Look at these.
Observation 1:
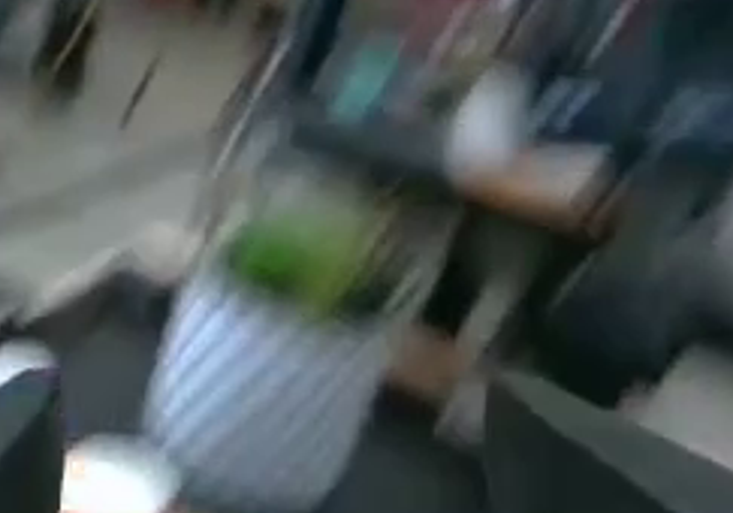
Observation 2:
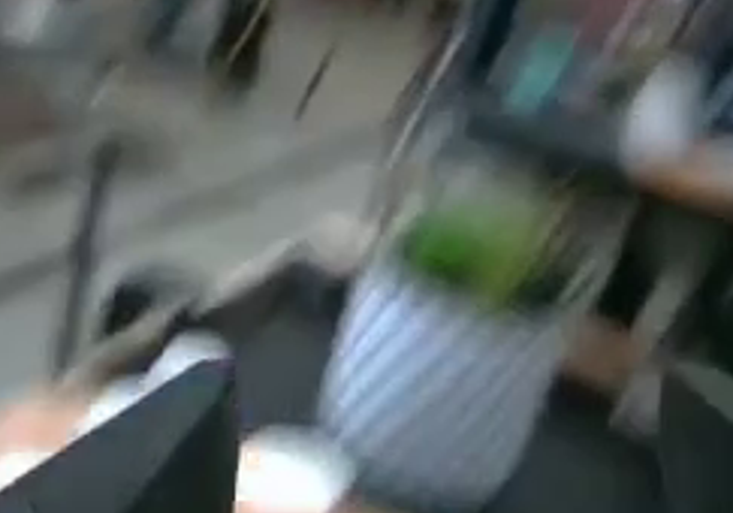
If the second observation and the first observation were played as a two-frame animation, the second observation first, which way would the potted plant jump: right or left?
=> left
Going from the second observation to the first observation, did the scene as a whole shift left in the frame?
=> yes
